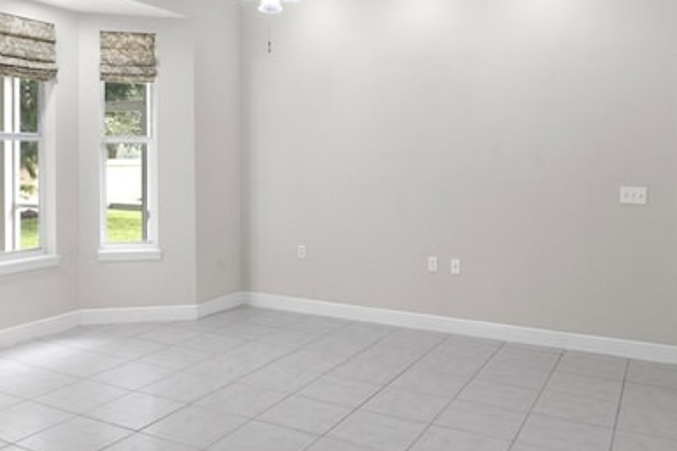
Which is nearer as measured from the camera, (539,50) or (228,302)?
(539,50)

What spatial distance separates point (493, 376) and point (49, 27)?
417 centimetres

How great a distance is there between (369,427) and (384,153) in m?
2.60

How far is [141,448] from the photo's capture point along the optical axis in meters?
3.13

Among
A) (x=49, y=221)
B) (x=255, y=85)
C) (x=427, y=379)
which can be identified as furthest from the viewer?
(x=255, y=85)

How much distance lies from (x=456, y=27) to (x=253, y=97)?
79.0 inches

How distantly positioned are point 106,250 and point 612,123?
4.12 m

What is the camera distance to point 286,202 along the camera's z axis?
5.90 m

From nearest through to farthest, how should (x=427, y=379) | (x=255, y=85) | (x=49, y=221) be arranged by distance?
(x=427, y=379) < (x=49, y=221) < (x=255, y=85)

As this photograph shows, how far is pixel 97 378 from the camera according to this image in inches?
160

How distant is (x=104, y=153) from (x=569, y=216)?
3.78 meters

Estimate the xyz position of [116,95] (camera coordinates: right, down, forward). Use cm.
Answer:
(-192, -112, 531)

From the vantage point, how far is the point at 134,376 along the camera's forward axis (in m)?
4.11

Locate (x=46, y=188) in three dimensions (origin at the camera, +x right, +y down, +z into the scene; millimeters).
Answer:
(-2369, -297, 4997)

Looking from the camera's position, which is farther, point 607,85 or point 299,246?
point 299,246

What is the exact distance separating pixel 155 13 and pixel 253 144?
1.52 metres

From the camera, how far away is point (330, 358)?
4594 mm

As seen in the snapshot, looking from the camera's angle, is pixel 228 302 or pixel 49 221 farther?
pixel 228 302

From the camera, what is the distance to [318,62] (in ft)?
18.4

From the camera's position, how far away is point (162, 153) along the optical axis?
5.37 meters

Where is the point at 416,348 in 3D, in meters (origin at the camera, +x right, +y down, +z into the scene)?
(0.57, 0.90, 4.89)

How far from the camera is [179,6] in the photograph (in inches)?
203

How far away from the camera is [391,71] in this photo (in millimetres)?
5323
